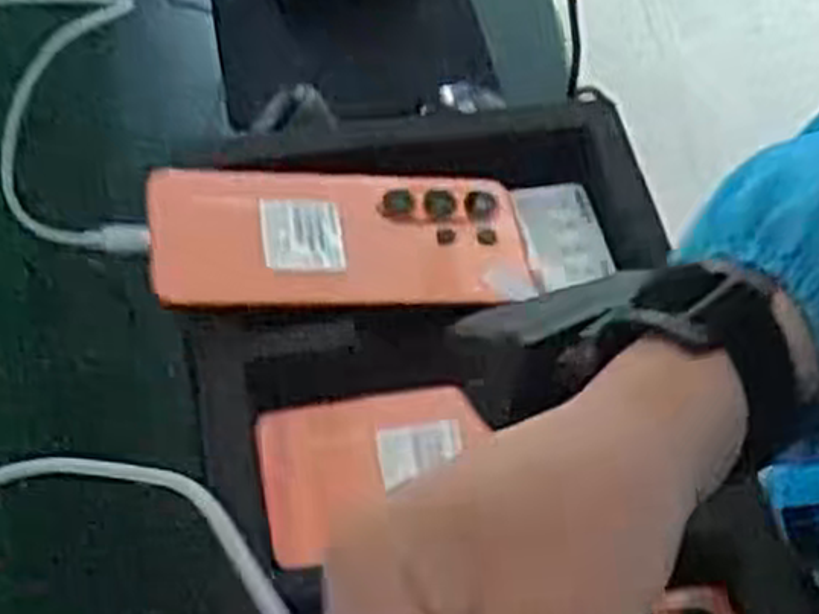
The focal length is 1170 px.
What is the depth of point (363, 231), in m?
0.529
